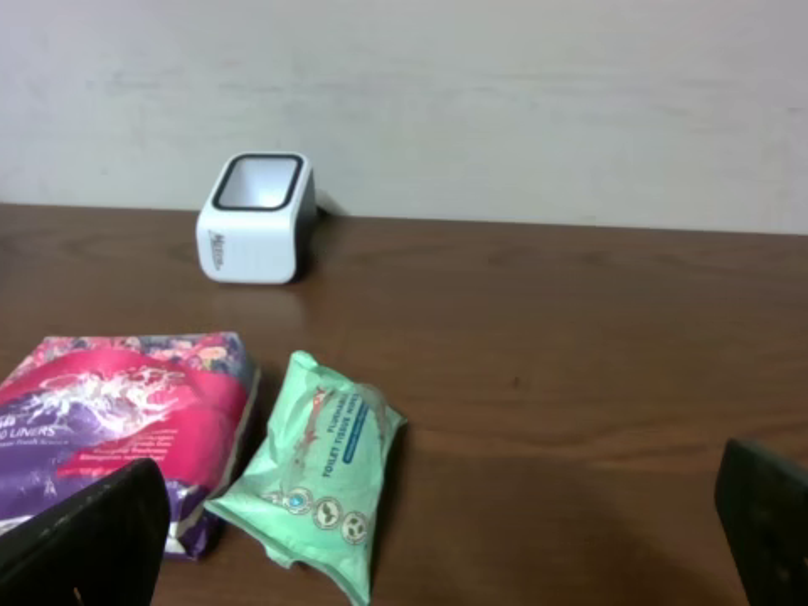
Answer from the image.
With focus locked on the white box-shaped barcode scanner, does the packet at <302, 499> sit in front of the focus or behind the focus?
In front of the focus
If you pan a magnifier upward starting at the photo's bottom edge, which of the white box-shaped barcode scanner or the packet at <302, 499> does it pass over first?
The packet
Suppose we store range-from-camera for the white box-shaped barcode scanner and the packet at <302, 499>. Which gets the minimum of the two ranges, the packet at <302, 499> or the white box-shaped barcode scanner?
The packet
